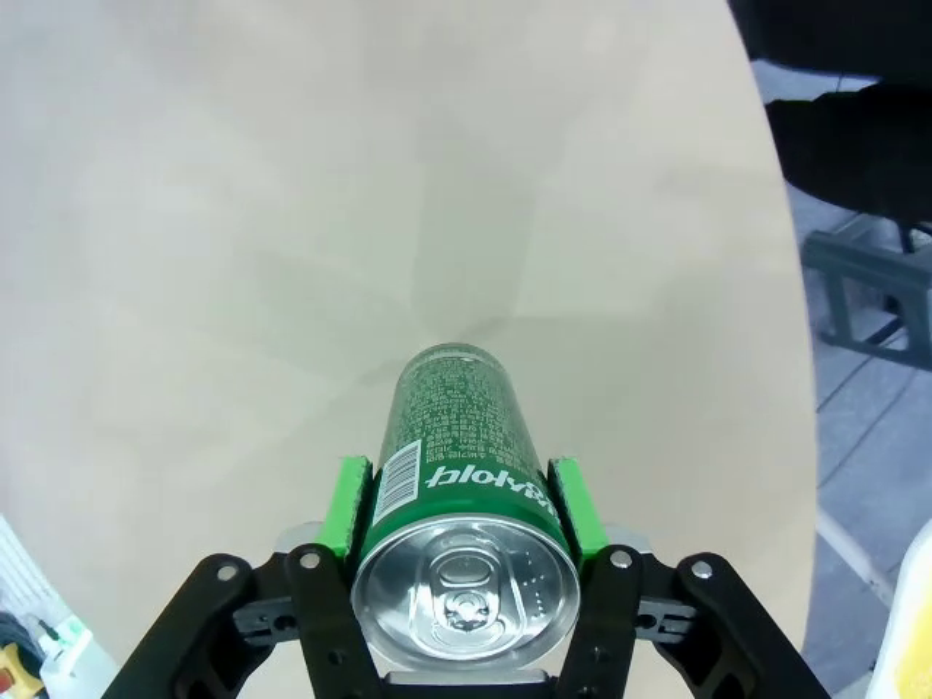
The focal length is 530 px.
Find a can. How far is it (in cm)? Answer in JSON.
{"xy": [468, 581], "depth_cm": 10.4}
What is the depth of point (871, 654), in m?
1.731
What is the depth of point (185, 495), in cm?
28.4
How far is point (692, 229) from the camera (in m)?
0.253
